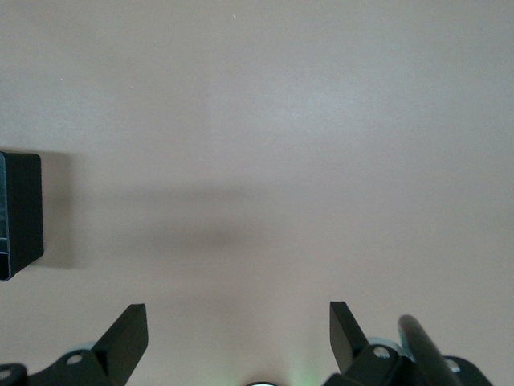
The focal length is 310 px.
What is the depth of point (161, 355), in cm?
71.1
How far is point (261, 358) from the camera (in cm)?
70.7
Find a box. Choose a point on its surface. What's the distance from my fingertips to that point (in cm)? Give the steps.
Where the fingertips would meet: pixel (238, 307), depth ≈ 16.4 cm
Box: pixel (18, 213), depth ≈ 57.3 cm
Ahead = object depth − fingertip depth = 57.3 − 16.4 = 40.9 cm
Right of the fingertips ≈ -43.8 cm
Down from the fingertips ≈ -2.4 cm
Distance = √(ahead² + right² + down²) = √(40.9² + (-43.8)² + (-2.4)²) = 60.0 cm
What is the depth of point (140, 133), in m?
0.624
